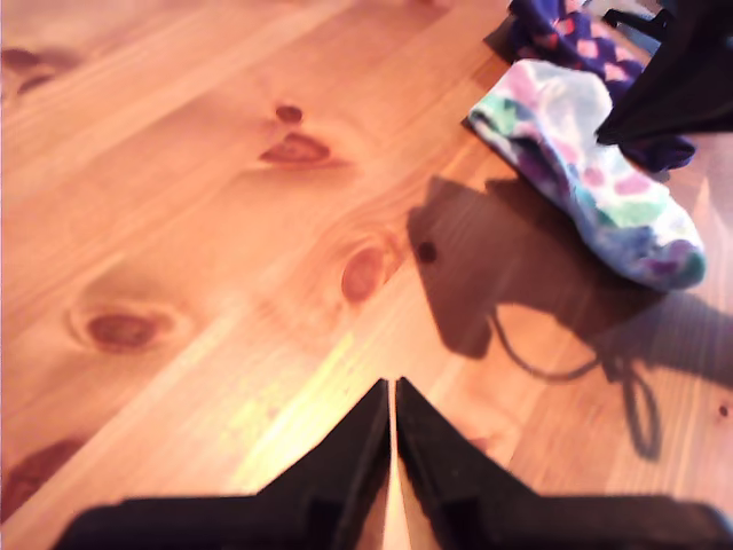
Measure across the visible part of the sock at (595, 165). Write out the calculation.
Actual span ~ 18.1 cm
Edges: (505, 74), (703, 274)
Span in the image = sqrt((703 - 505)**2 + (274 - 74)**2) = 281 px
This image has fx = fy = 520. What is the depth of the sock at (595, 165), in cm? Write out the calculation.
Depth = focal length * actual span / span in the image = 520 * 18.1 / 281 = 33.5 cm
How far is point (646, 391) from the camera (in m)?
0.285
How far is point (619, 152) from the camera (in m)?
0.342
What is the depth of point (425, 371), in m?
0.243
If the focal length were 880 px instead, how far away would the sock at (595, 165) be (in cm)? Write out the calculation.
Depth = focal length * actual span / span in the image = 880 * 18.1 / 281 = 56.7 cm
